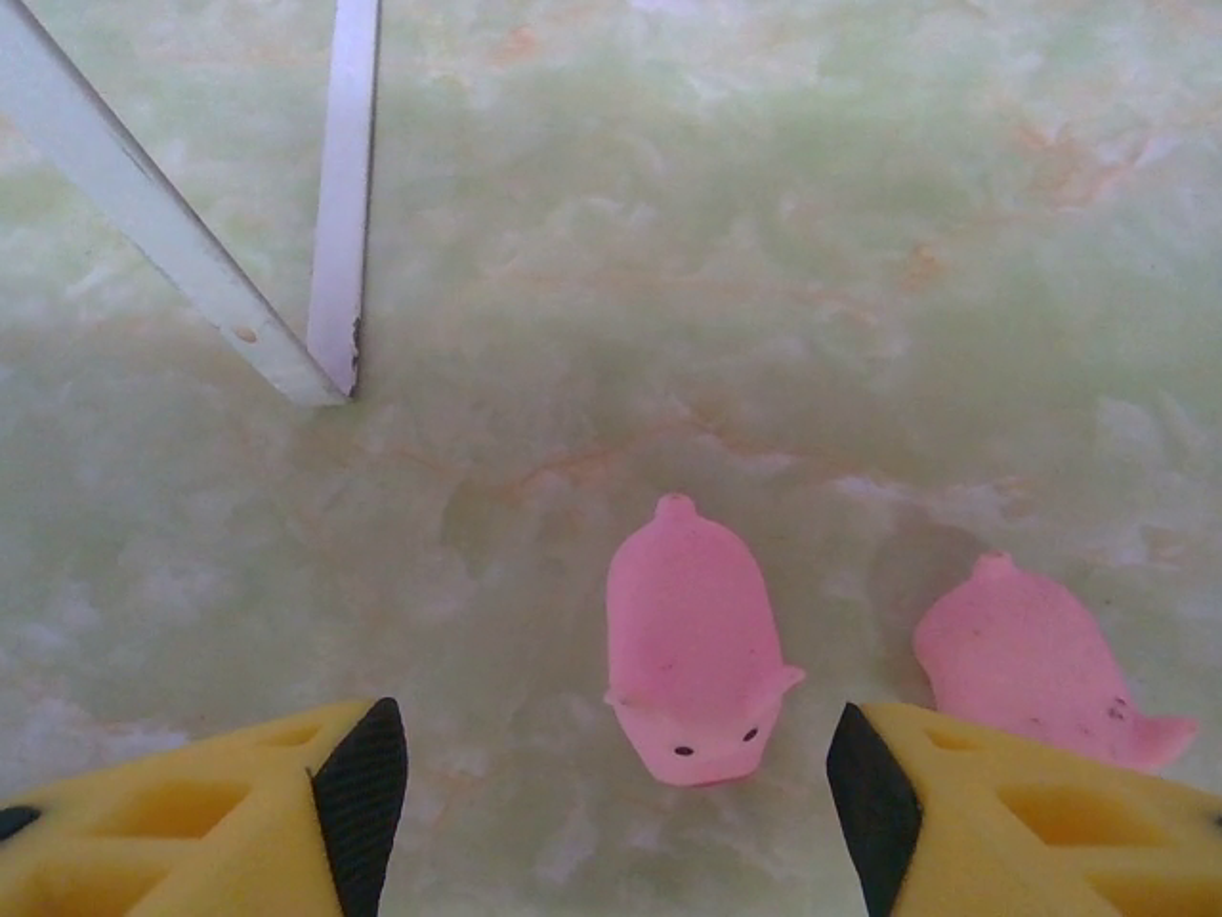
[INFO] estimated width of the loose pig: 3.0 centimeters
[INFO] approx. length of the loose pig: 4.5 centimeters
